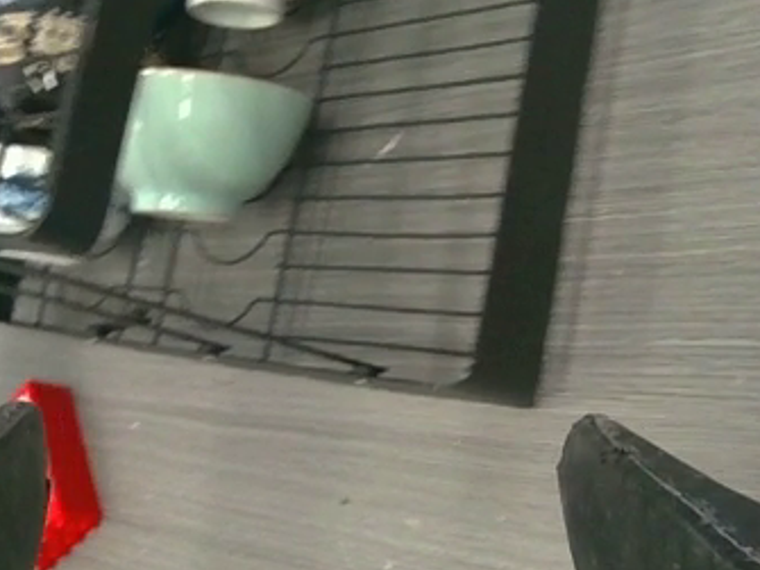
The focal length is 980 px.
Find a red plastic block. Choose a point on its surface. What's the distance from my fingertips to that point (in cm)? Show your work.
Where the fingertips would meet: at (301, 434), depth ~ 14.9 cm
Red plastic block: at (76, 516), depth ~ 56.8 cm
Forward = object depth - fingertip depth = 56.8 - 14.9 = 41.9 cm
Right of the fingertips ~ -13.9 cm
Down from the fingertips ~ 9.9 cm
Straight-line distance = sqrt(forward**2 + right**2 + down**2) = sqrt(41.9**2 + (-13.9)**2 + 9.9**2) = 45.2 cm
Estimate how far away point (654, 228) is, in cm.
38.9
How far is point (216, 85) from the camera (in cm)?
44.5
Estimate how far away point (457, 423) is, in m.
0.43
